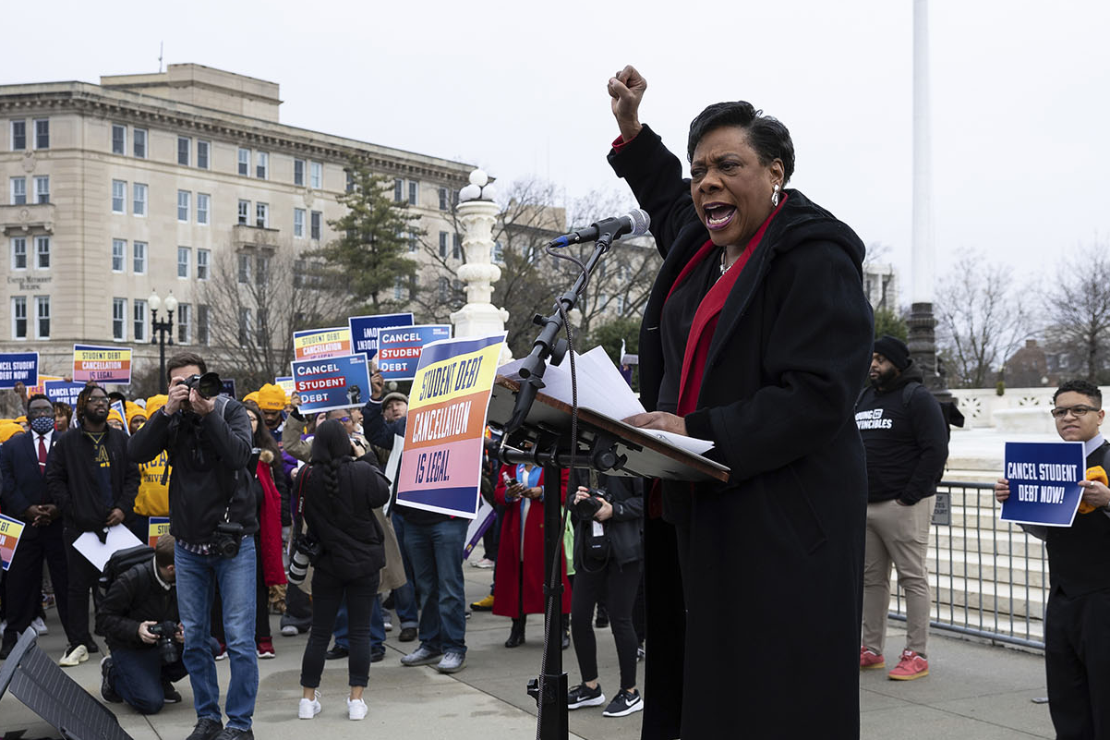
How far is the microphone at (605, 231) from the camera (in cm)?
320.5
